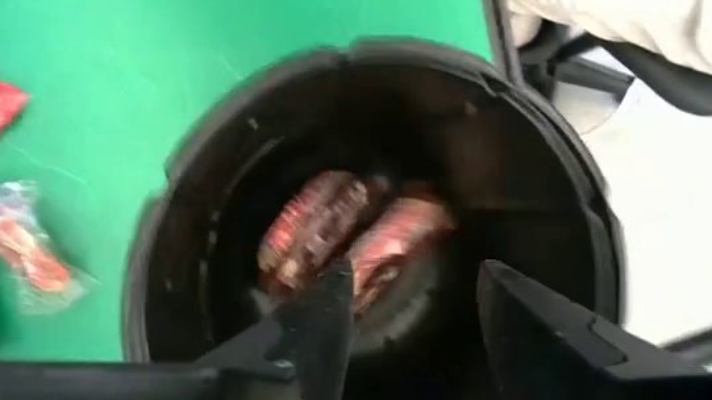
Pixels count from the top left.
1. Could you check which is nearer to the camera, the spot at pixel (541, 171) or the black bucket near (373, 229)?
The spot at pixel (541, 171).
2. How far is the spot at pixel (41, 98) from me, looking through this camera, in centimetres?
~23.6 centimetres.
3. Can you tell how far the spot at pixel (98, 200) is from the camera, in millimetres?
~242 millimetres.
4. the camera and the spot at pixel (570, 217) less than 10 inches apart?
Yes.
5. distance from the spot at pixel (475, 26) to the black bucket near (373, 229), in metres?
~0.166 metres.
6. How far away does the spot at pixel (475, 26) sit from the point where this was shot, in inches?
~11.6 inches.
